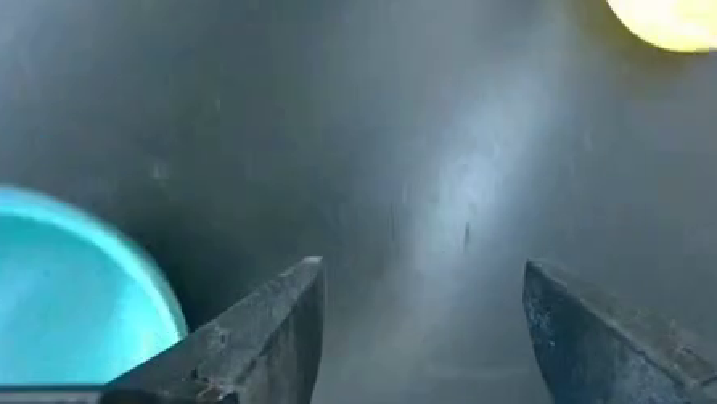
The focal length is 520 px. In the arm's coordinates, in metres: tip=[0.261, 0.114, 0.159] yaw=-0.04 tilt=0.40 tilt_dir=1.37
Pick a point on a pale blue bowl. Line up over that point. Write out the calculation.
Pale blue bowl: at (15, 296)
Spot straight below the gripper: (378, 240)
Error right in the picture ≈ -0.169 m
Error up in the picture ≈ -0.025 m
Picture right, in the arm's axes = (cos(yaw), sin(yaw)) = (cos(-0.04), sin(-0.04)) = (0.999, -0.040)
Picture up, in the arm's axes = (-sin(yaw), cos(yaw)) = (0.040, 0.999)
Move = error right · picture right + error up · picture up = -0.169 · (0.999, -0.040) + (-0.025) · (0.040, 0.999) = (-0.170, -0.018) m
Goal = tip + move = (0.261, 0.114) + (-0.170, -0.018) = (0.091, 0.096) m
Length of the move = √((-0.170)² + (-0.018)²) = 0.171 m
Lined up before the move (within 0.02 m)? 0.171 ≥ 0.02, so no
